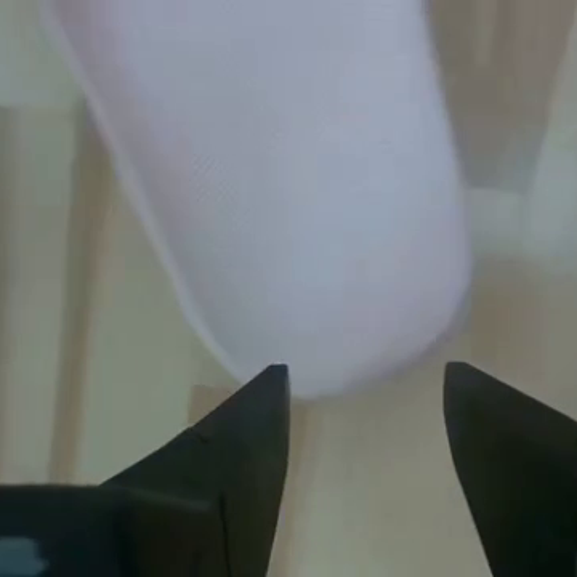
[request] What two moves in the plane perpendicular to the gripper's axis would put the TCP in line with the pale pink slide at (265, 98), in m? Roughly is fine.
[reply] Move 0.03 meters to the left and 0.05 meters up.
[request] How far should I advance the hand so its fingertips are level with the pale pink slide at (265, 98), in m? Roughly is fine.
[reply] 0.06 meters.
